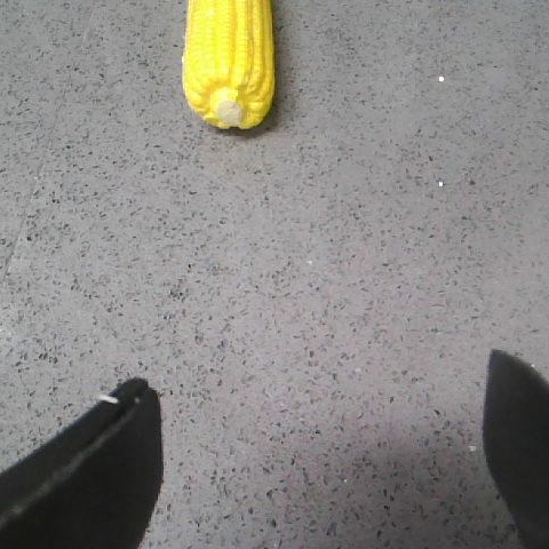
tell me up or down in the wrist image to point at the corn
up
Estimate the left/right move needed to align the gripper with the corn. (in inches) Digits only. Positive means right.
-1.9
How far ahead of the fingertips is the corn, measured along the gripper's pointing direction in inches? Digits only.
8.2
